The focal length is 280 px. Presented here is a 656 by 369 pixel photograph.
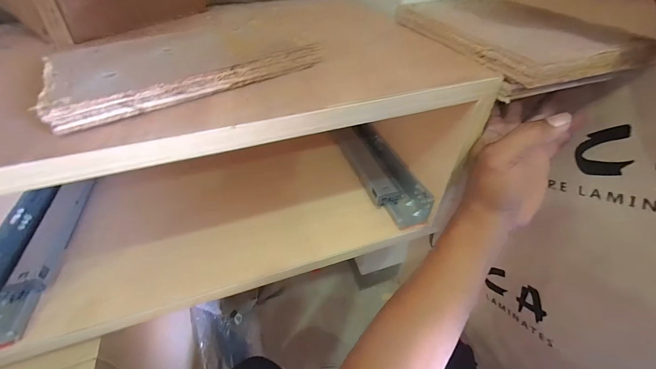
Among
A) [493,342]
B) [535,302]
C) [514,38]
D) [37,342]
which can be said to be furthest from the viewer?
[493,342]

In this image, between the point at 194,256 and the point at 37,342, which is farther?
the point at 194,256

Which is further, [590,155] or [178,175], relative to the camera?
[178,175]

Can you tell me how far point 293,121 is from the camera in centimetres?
20.3

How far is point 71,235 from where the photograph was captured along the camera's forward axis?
367 millimetres

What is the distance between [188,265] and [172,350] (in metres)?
0.25

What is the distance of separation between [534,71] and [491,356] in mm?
629

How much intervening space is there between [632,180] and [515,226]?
13.9cm

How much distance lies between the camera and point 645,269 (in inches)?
11.62

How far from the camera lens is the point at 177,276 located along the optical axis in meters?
0.42

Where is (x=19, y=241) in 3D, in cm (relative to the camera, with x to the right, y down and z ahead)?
(-38.5, 7.1, 34.5)

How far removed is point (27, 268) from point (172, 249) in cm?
14.9

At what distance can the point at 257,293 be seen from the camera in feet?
3.17

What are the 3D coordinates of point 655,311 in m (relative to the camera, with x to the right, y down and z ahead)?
(0.351, 0.136, 0.296)

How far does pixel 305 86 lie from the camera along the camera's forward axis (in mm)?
237

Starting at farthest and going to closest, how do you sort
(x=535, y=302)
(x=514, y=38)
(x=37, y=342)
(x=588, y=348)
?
(x=535, y=302)
(x=588, y=348)
(x=37, y=342)
(x=514, y=38)

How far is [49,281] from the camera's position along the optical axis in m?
0.32

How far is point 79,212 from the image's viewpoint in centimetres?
39.2

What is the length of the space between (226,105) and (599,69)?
1.001ft

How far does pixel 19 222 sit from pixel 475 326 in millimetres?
831

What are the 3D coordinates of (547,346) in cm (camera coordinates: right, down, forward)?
(34.8, 25.7, 43.9)

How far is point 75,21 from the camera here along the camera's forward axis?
0.32 metres

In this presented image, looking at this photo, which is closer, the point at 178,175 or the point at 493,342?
the point at 178,175
